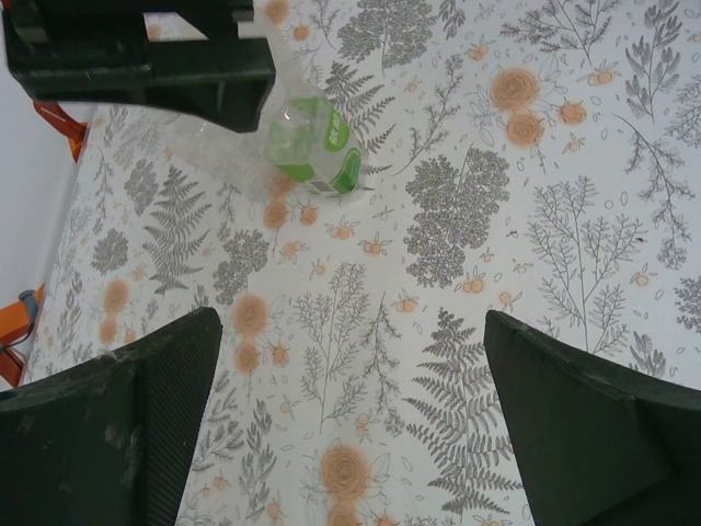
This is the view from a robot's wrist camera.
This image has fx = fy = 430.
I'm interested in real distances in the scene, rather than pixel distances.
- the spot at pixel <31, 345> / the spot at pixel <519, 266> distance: 0.610 m
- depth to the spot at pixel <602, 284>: 0.322 m
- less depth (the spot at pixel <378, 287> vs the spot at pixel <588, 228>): the spot at pixel <588, 228>
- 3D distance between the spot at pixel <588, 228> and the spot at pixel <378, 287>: 0.177 m
